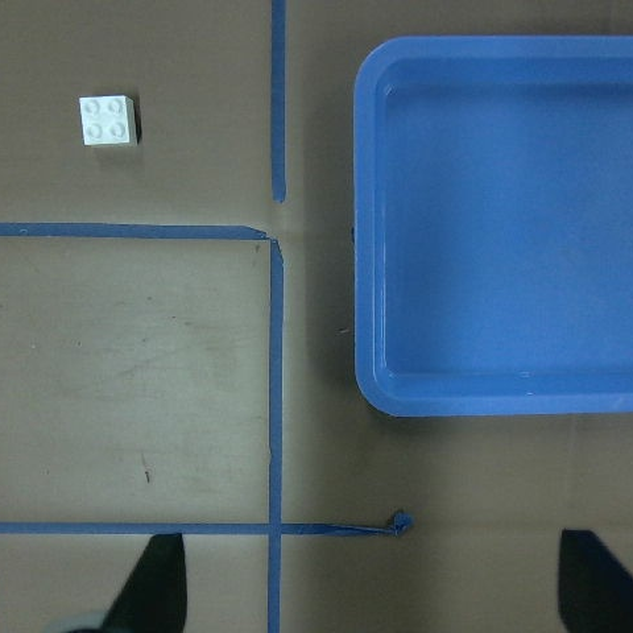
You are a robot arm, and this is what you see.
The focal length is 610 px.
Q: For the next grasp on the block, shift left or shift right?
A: left
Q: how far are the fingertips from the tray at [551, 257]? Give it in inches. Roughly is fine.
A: 13
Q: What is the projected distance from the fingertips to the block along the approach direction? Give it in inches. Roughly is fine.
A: 10
